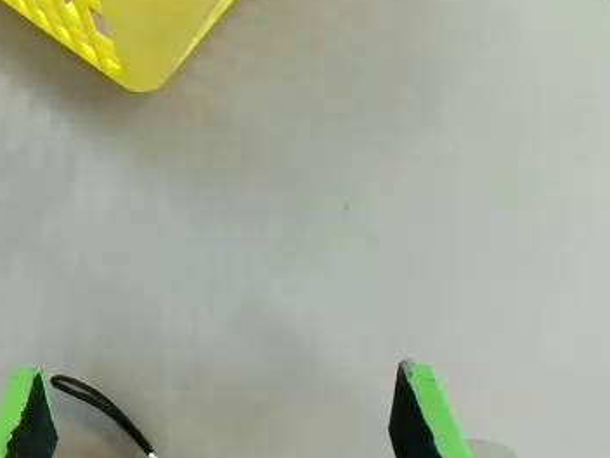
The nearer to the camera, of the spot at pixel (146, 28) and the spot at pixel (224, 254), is the spot at pixel (146, 28).
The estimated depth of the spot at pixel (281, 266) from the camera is 10 inches.
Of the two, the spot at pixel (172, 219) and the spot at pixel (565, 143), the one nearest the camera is the spot at pixel (172, 219).
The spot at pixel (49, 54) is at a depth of 10 inches.
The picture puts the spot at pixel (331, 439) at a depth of 10 inches.
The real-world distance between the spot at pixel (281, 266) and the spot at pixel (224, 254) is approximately 1 inch.
